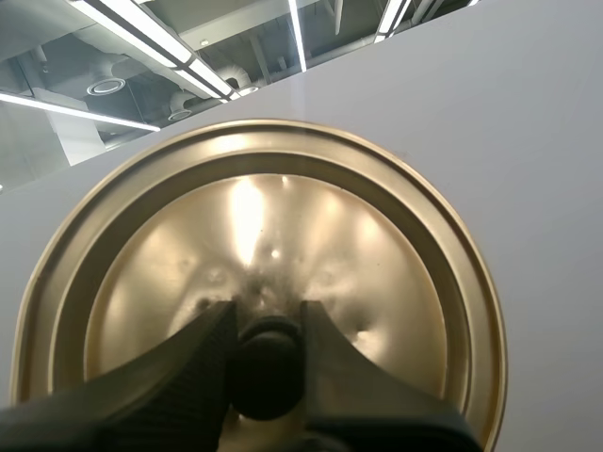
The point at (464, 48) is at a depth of 363 millimeters.
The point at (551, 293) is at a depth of 310 millimeters.
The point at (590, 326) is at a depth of 301 millimeters.
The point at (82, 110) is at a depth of 1920 millimeters.
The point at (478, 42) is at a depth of 363 millimeters.
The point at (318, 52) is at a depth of 2055 millimeters.
